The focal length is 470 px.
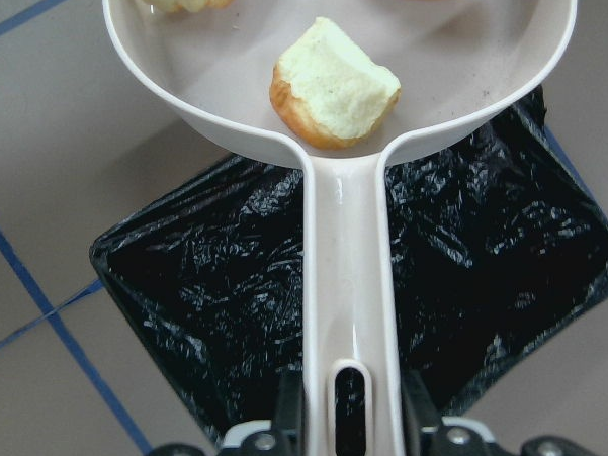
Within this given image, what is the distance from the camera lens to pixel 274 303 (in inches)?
14.26

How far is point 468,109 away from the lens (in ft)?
0.737

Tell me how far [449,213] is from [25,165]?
0.375m

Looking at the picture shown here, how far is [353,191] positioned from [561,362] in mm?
403

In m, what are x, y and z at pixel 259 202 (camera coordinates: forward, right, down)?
(0.369, -0.035, -0.020)

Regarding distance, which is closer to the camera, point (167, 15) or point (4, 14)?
point (167, 15)

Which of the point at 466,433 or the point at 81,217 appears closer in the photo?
the point at 466,433

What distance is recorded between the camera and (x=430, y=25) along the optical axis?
0.243m

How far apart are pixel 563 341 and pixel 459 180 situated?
0.216 metres

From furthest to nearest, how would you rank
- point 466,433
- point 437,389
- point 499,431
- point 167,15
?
point 499,431, point 437,389, point 167,15, point 466,433

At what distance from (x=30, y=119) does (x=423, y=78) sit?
0.364 m

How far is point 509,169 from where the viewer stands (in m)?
0.382

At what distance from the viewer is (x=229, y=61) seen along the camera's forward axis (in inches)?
9.65

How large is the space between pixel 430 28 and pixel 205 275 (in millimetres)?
231

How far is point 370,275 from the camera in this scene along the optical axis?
157mm

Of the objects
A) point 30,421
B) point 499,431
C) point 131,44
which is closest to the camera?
point 131,44

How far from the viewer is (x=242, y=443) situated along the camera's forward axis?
4.35 inches

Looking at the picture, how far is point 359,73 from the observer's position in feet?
0.728

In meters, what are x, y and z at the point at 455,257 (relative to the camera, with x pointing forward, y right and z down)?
(0.376, 0.122, 0.024)

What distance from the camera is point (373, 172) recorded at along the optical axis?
0.166 meters

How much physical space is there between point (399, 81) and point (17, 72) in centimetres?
37.1

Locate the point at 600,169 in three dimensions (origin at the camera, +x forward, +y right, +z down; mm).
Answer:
(473, 302, -60)

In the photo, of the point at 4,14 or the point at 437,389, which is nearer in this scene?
the point at 437,389
